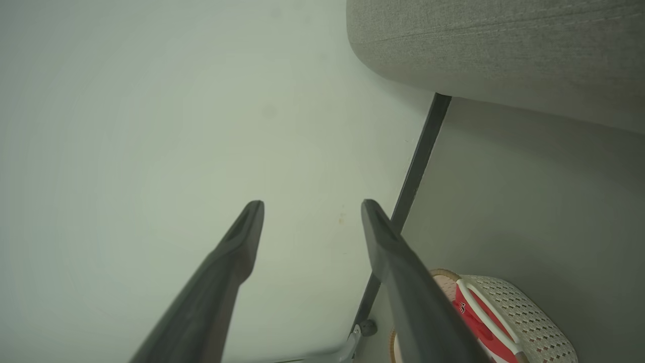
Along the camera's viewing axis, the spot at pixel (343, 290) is 34 in out.
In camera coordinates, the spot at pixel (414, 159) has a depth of 26 in.
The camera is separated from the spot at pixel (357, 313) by 37 in.
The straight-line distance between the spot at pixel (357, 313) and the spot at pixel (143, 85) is 37 in.
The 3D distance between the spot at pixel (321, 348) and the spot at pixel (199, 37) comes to 43 in.
